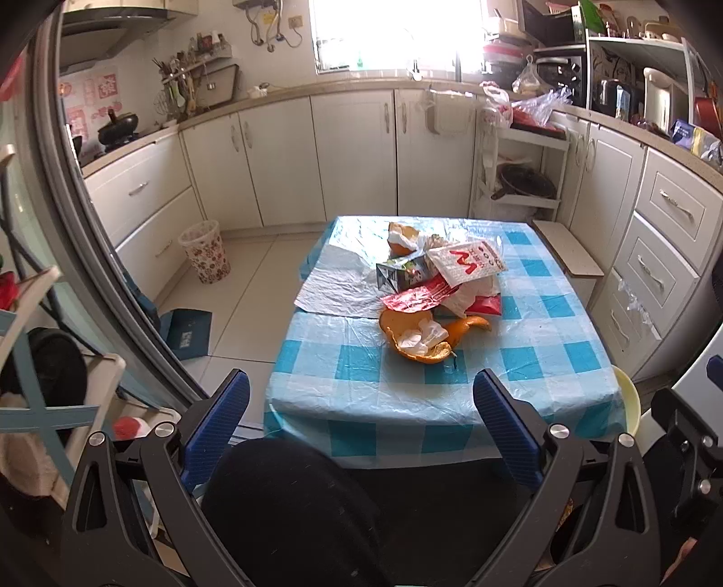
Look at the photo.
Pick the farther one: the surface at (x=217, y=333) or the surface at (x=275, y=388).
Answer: the surface at (x=217, y=333)
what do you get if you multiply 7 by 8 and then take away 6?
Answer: you get 50, since 7 times 8 is 56 and 56 minus 6 is 50.
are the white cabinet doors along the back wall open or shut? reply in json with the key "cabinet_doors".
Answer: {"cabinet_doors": "shut"}
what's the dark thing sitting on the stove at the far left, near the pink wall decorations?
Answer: a dark pan with a lid
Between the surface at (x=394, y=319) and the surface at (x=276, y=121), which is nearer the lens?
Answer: the surface at (x=394, y=319)
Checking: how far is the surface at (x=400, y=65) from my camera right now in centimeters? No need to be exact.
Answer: 127 cm
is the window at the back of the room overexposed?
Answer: yes, the window is blown out to bright white.
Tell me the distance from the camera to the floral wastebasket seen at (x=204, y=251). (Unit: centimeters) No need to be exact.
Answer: 114 cm
